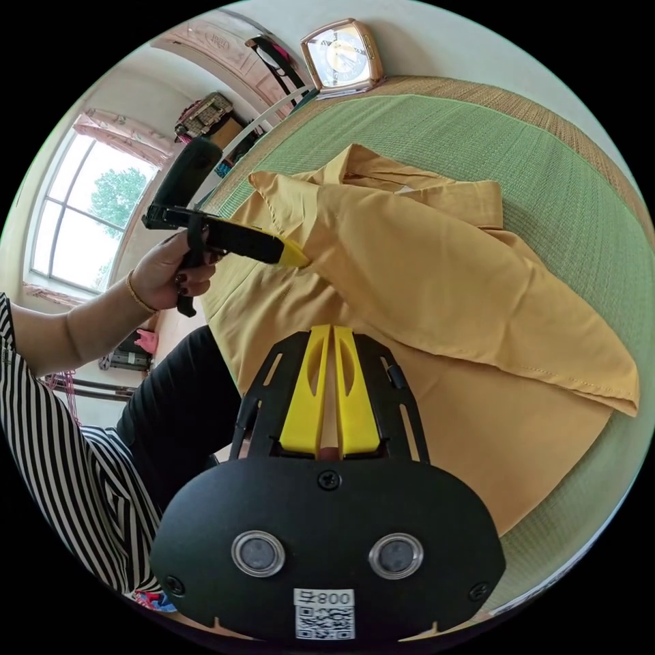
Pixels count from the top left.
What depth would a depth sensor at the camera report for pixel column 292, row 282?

Approx. 21.5cm

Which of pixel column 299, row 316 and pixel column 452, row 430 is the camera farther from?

Pixel column 299, row 316

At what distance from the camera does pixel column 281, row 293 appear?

Approx. 21.8cm

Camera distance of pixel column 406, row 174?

Approx. 18.3cm

